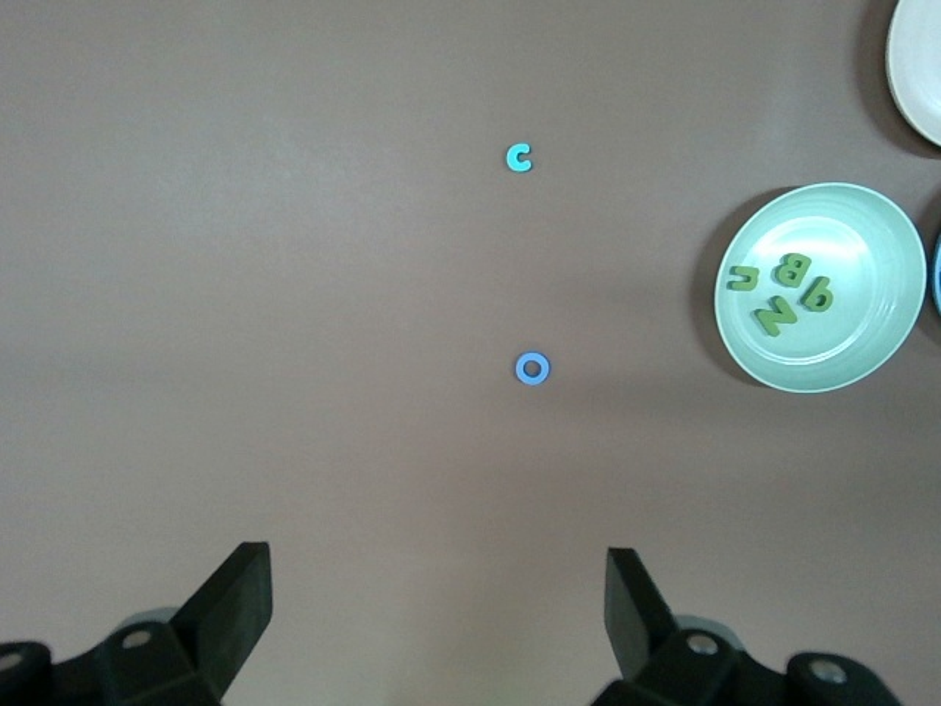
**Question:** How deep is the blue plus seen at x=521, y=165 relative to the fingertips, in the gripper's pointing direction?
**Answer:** 38.7 cm

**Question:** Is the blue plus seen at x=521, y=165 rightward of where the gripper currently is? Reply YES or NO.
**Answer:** YES

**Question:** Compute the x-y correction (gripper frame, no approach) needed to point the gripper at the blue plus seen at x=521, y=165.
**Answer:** right 5.3 cm / up 21.0 cm

